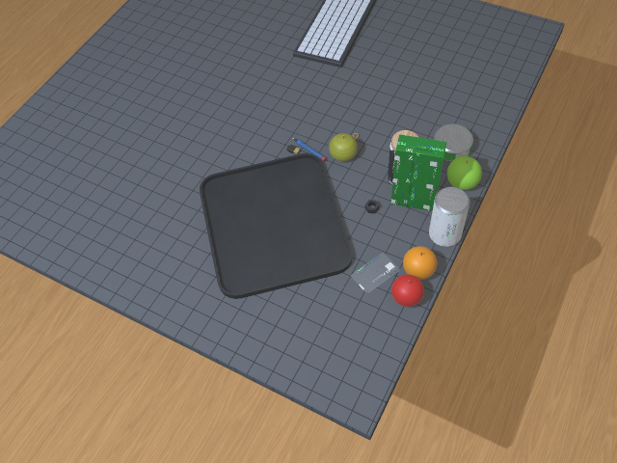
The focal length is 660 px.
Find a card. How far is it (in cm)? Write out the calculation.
Location: (375, 273)
Edge pixels: (359, 284), (391, 261)
Apparent size = √((391 − 359)² + (284 − 261)²) = 39 px
Real size ≈ 8.2 cm
Depth = focal length × real size / apparent size = 660 × 8.2 / 39 = 138.8 cm
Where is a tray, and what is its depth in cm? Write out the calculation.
Location: (273, 226)
Edge pixels: (209, 240), (337, 209)
Apparent size = √((337 − 209)² + (240 − 209)²) = 132 px
Real size ≈ 27.8 cm
Depth = focal length × real size / apparent size = 660 × 27.8 / 132 = 139.0 cm
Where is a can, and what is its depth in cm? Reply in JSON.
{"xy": [455, 141], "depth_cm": 143.6}
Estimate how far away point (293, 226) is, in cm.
137.7
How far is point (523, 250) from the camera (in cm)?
223.1
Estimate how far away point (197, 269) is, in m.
1.336
